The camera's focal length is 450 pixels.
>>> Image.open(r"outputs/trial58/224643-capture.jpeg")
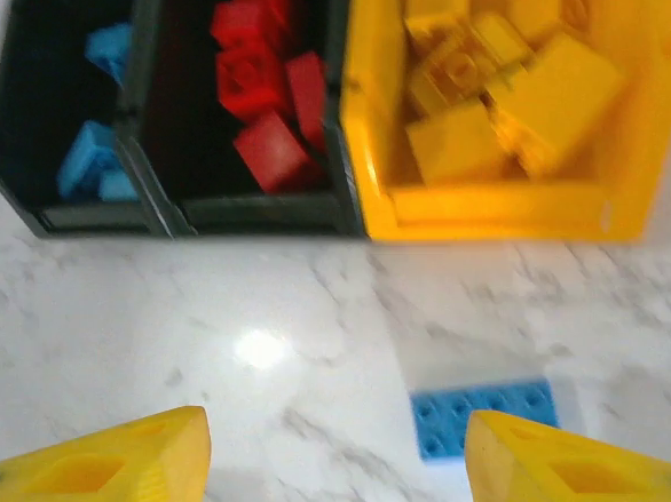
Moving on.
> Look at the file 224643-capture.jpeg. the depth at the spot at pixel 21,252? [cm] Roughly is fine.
36 centimetres
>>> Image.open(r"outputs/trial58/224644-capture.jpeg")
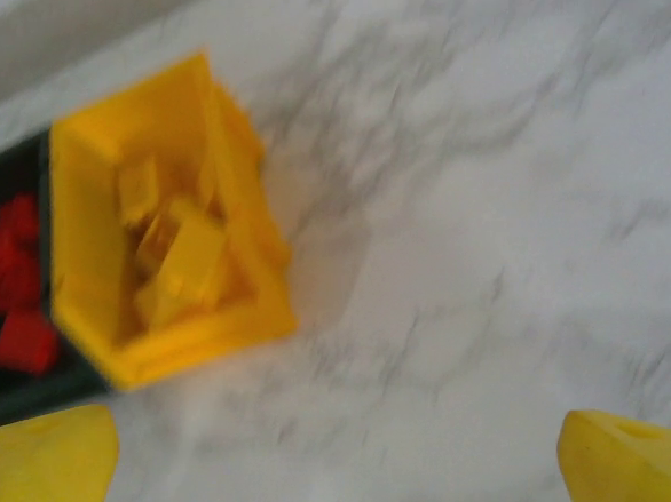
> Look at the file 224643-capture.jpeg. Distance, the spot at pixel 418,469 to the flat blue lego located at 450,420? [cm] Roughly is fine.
4 centimetres
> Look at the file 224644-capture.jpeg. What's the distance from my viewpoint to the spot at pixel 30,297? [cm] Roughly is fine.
31 centimetres
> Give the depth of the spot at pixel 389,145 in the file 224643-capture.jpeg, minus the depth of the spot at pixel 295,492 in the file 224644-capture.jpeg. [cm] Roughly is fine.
-4 centimetres
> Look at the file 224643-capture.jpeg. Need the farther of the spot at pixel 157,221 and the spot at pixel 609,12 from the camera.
The spot at pixel 157,221
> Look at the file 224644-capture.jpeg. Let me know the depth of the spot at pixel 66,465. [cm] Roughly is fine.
8 centimetres
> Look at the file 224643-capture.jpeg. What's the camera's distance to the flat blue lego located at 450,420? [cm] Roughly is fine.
21 centimetres
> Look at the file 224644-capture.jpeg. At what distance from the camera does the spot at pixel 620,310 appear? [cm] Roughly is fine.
24 centimetres
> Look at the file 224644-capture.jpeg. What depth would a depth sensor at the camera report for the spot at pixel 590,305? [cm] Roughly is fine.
24 centimetres
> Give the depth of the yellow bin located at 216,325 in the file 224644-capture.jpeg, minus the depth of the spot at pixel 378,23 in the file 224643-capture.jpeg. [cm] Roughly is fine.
6 centimetres
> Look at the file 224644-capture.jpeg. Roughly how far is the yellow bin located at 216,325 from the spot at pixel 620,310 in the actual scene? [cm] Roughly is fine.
22 centimetres
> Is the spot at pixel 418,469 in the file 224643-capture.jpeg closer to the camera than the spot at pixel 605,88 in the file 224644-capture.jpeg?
Yes
